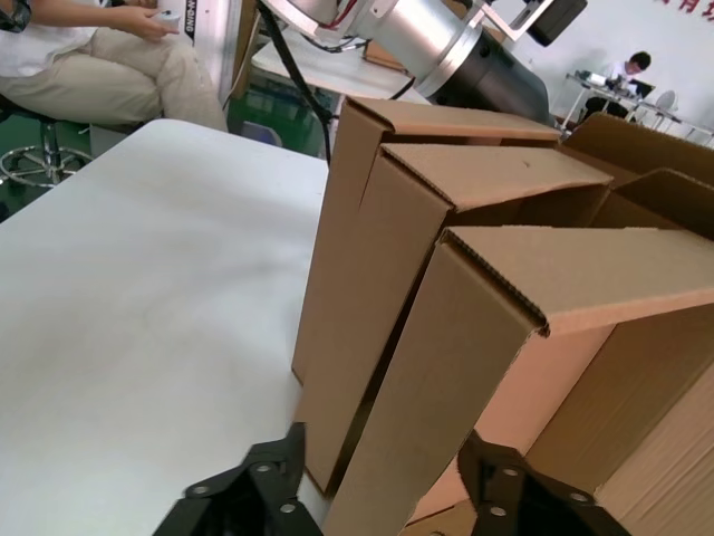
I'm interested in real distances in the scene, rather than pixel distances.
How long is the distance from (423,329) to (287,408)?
0.23 metres

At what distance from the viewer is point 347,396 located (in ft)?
0.83

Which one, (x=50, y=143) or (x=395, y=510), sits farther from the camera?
(x=50, y=143)

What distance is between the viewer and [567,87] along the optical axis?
441.3cm

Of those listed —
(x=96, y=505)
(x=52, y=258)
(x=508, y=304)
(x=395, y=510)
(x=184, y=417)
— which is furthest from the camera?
(x=52, y=258)

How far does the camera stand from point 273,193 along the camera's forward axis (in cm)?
63.0

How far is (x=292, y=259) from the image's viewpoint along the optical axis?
51.6 cm

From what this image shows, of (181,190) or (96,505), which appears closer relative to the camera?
(96,505)

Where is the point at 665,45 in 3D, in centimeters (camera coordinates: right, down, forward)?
(291.2, -214.6, 411.1)

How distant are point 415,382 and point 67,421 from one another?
0.26 meters

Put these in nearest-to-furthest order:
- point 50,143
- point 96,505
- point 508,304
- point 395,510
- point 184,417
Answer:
point 508,304
point 395,510
point 96,505
point 184,417
point 50,143

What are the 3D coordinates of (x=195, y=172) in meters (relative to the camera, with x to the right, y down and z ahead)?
(-0.228, -0.137, 0.608)

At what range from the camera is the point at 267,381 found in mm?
368

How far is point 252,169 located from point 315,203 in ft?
0.38

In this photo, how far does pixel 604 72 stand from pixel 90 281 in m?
5.13

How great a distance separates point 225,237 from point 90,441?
0.892 ft

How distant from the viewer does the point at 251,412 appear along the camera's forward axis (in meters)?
0.34

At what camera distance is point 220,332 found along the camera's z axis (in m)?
0.39

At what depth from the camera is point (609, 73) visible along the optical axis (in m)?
4.29

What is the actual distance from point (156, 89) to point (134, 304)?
1.18 metres

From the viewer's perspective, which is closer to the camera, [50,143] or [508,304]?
[508,304]

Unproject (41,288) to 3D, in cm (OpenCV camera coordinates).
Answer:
(-27.1, 1.5, 36.9)

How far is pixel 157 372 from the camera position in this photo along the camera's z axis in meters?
0.34
